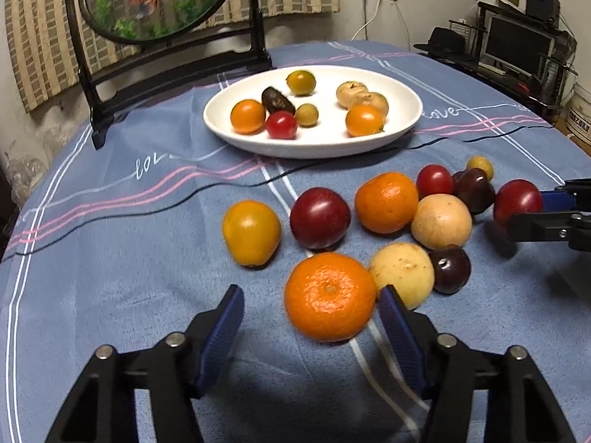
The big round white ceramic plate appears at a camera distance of 7.8 inches.
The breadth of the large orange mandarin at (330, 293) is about 1.7 inches.
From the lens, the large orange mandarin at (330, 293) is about 4.5 inches away.
